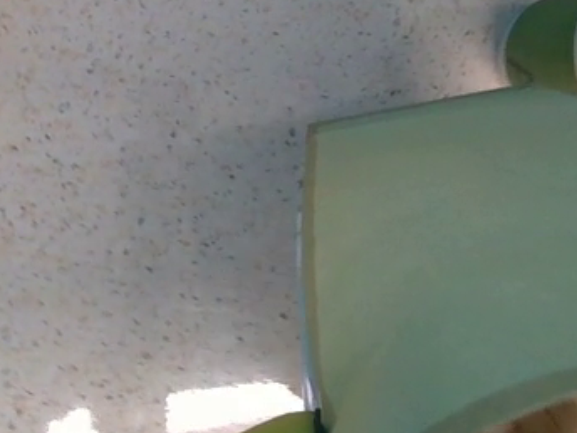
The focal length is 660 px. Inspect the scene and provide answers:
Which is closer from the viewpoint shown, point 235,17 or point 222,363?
point 235,17

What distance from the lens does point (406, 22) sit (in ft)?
1.192

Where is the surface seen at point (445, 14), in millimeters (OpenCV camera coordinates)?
(89, -115, 366)

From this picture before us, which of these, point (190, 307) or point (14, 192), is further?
point (190, 307)

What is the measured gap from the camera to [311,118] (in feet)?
1.192

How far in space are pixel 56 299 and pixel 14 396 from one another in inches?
2.31

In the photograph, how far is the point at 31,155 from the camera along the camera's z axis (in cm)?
34.1

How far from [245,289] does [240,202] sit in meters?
0.050

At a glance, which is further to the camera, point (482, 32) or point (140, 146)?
point (482, 32)

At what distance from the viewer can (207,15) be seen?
34.4cm

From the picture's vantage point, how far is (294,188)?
0.367 metres

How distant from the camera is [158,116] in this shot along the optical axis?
34.9 cm

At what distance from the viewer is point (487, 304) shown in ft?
0.286

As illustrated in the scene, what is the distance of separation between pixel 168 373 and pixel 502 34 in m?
0.274

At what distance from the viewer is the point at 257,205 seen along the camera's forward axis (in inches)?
14.41

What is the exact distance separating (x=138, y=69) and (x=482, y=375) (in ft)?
0.993

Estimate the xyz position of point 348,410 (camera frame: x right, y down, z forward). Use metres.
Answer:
(0.007, 0.023, 0.077)

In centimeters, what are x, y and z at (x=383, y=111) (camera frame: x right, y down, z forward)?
(5.4, -6.0, 36.9)

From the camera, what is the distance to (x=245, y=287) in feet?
1.222

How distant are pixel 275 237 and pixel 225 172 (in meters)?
0.047

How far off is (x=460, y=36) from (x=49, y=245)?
0.255 meters
